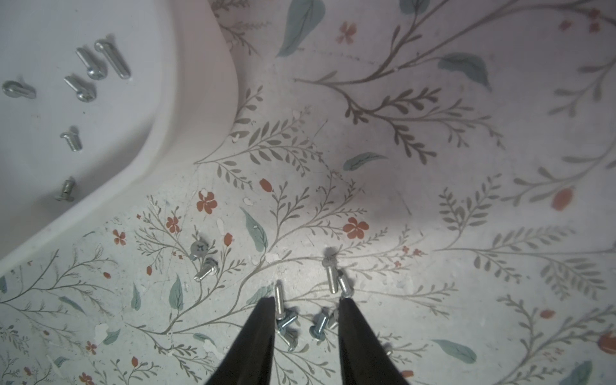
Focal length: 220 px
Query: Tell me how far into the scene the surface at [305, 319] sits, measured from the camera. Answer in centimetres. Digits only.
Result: 16
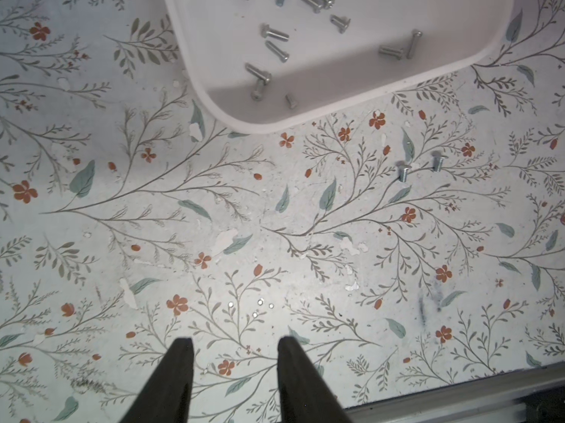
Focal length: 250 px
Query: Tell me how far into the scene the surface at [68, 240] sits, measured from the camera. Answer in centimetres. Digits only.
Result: 20
